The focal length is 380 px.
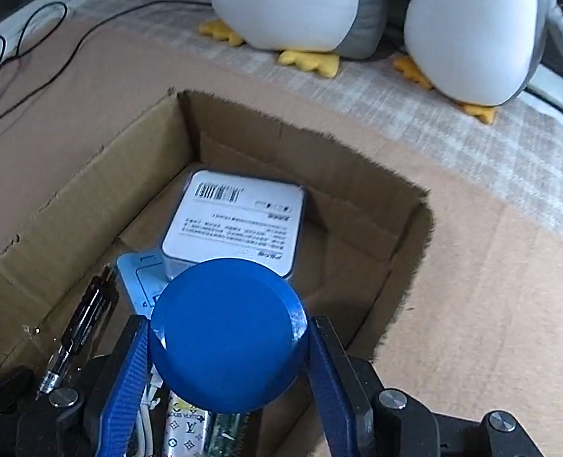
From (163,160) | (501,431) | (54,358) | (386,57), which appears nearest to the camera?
(501,431)

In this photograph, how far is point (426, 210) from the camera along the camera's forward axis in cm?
17.1

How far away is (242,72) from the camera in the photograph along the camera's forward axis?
323 millimetres

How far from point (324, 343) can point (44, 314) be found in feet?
0.60

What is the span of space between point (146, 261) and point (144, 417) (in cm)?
8.5

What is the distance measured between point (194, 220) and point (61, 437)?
0.14m

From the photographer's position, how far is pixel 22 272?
17.2 cm

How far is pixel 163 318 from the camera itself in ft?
0.36

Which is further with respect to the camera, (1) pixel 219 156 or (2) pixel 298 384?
(1) pixel 219 156

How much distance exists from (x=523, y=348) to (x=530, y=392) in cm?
2.8

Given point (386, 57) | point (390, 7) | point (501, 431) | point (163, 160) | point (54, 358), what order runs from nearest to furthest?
point (501, 431) < point (54, 358) < point (163, 160) < point (390, 7) < point (386, 57)

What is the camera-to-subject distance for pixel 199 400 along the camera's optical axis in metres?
0.10

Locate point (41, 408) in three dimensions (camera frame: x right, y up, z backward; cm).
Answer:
(-5.0, -4.0, -6.4)

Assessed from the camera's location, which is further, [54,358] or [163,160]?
[163,160]

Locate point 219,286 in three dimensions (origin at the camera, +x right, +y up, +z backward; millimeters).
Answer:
(-18, -18, -114)

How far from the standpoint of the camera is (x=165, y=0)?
1.361 ft

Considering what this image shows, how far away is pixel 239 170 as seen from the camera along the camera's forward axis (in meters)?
0.24

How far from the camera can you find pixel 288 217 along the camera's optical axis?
0.20 m

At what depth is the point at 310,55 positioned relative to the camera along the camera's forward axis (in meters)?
0.33

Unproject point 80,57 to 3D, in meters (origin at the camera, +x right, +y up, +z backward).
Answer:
(-0.217, 0.192, -0.350)

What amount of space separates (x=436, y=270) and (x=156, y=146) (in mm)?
190

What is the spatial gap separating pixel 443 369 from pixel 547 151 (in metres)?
0.23

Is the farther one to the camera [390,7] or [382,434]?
[390,7]
